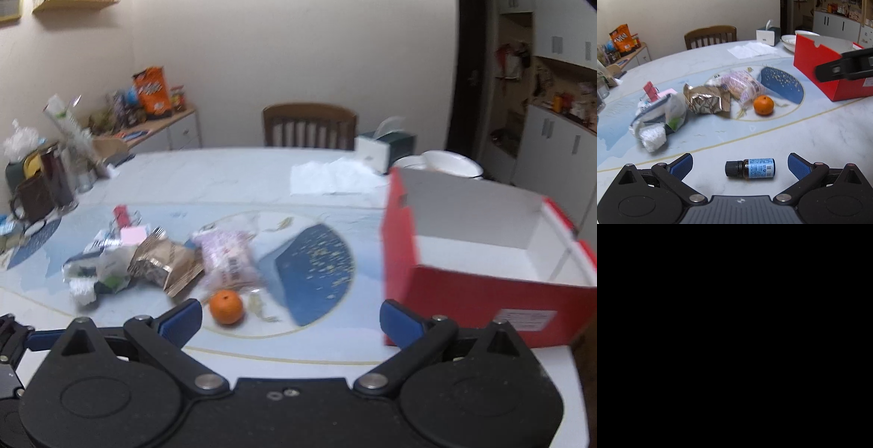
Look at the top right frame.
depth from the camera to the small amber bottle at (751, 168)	166 mm
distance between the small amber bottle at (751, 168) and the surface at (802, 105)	186 mm
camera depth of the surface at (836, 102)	283 mm
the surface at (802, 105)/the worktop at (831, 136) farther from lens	the surface at (802, 105)
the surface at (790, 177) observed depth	172 mm
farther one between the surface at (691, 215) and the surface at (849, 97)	the surface at (849, 97)
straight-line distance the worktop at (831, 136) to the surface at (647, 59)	1358 mm
